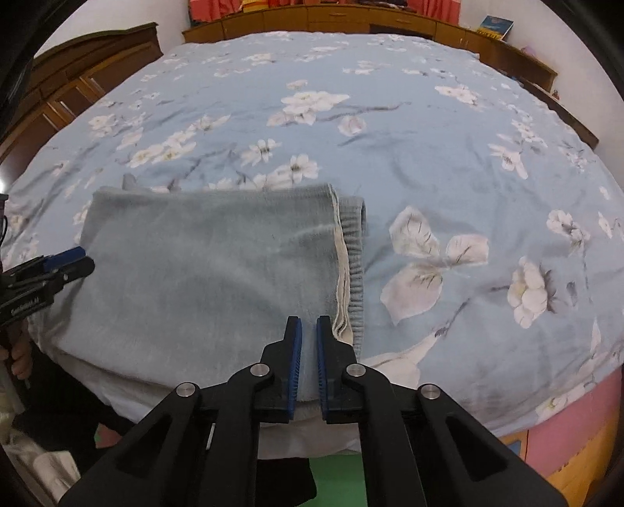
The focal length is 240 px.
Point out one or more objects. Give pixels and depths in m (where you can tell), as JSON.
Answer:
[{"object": "pants", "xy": [203, 265], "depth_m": 0.153}, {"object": "wooden cabinet", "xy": [78, 78]}]

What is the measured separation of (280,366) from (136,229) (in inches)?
7.59

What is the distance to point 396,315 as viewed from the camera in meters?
0.140

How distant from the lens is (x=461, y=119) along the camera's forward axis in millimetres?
282

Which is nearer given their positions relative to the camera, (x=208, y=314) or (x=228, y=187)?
(x=208, y=314)

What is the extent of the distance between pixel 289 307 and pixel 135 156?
0.381 m

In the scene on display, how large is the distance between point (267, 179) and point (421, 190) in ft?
0.487

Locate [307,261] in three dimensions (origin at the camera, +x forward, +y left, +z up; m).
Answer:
(0.143, 0.003, 0.001)

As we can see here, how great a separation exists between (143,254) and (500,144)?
470 mm

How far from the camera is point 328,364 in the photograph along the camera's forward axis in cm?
8.5

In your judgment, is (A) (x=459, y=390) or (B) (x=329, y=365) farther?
(A) (x=459, y=390)

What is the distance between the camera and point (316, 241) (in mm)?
147

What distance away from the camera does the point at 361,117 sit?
0.283 meters

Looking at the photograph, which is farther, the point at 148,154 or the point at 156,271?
the point at 148,154

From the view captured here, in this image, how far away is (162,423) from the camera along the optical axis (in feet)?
0.163

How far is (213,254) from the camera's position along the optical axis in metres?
0.157

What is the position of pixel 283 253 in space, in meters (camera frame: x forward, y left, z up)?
(0.149, 0.018, 0.006)

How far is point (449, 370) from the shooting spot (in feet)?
0.386
